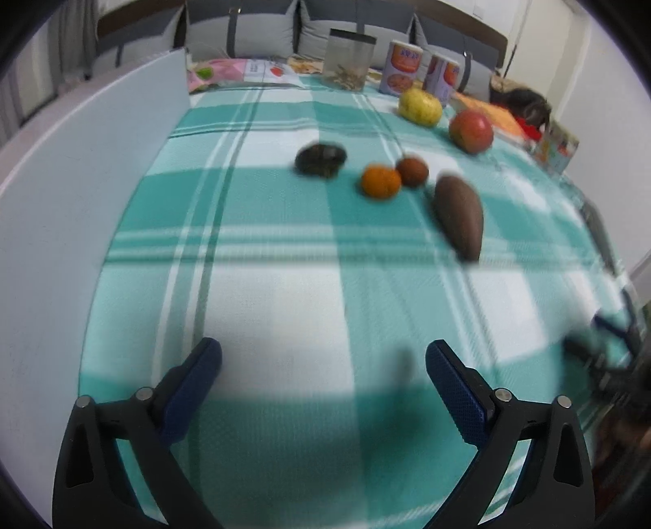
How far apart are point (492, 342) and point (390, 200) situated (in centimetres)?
13.3

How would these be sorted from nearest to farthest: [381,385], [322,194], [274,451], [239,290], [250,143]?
[274,451] < [381,385] < [239,290] < [322,194] < [250,143]

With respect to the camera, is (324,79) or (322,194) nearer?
(322,194)

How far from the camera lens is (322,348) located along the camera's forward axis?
12.2 centimetres

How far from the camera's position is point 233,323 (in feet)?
0.406

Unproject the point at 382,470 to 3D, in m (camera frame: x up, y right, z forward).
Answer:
(-0.096, 0.029, 0.089)

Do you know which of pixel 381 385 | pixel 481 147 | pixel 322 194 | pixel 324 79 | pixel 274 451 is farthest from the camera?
pixel 324 79

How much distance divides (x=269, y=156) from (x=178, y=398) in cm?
20.4

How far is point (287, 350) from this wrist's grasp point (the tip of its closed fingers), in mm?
21

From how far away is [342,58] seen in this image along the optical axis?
0.320 m

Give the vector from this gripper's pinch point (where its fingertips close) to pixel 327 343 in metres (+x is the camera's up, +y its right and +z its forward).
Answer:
(-0.003, 0.003, -0.006)

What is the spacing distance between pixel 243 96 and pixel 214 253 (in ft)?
1.007

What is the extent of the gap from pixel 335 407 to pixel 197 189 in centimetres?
18.1

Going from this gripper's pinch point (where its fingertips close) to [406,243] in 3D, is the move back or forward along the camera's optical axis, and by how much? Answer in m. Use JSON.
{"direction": "forward", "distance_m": 0.038}

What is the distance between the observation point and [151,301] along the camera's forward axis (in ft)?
0.400

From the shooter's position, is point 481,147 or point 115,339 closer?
point 115,339

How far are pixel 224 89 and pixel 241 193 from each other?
12.18 inches

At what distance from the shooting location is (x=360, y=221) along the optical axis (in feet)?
0.575

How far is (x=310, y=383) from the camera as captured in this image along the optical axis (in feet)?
0.367

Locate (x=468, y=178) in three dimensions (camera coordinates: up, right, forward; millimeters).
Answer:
(107, 171, 244)

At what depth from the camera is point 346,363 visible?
119 millimetres

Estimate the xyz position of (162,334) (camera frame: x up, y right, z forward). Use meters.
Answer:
(-0.035, -0.087, 0.113)

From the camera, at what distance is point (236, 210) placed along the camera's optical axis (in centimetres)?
16.8

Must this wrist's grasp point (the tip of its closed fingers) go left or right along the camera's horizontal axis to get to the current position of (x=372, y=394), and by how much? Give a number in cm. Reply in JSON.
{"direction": "right", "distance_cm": 2.5}

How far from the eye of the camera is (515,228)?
0.208m

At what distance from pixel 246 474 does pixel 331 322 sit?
9.1 centimetres

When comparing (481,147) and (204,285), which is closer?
(204,285)
